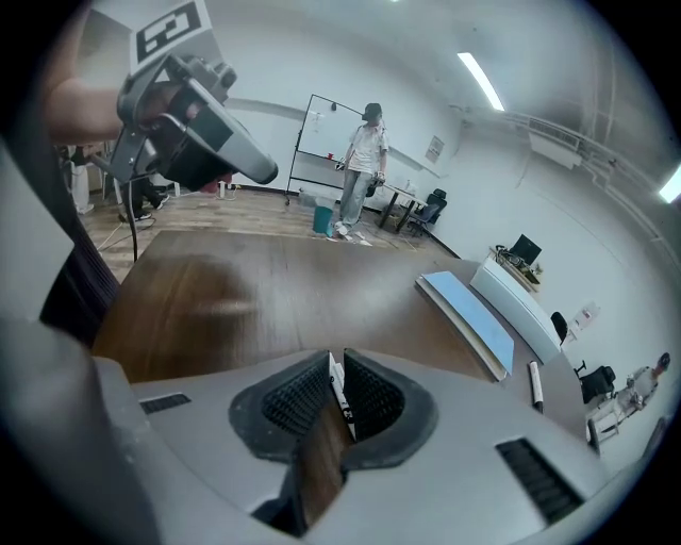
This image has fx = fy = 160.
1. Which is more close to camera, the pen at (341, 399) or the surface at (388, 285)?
The pen at (341, 399).
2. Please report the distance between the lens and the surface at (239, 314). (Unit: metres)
0.131 m.
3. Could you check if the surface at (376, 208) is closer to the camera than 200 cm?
No.
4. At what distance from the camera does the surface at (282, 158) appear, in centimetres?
228.1 cm.
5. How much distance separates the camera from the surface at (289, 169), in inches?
96.5 in.
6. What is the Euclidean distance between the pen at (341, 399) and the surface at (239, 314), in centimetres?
11.2 cm.
